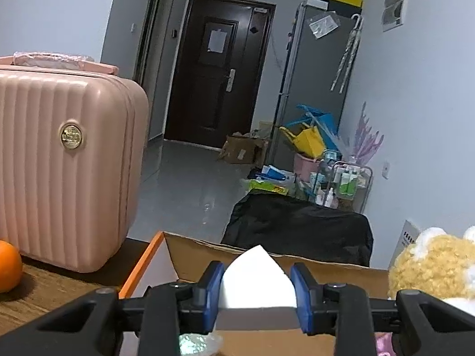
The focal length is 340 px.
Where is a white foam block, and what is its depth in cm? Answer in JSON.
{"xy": [254, 283], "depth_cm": 13.3}
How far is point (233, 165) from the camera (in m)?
4.073
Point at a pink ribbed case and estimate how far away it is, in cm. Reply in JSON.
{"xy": [9, 180], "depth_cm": 31.6}
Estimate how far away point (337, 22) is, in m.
2.620
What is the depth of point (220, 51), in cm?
434.5
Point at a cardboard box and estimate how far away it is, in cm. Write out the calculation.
Pixel: (239, 150)
Endpoints: (240, 163), (246, 136)
Size in the image = sqrt((246 - 240)^2 + (163 - 136)^2) = 28 px
True size: about 34.0 cm
Distance = focal length * true size / size in the image = 340 * 34.0 / 28 = 412.9 cm
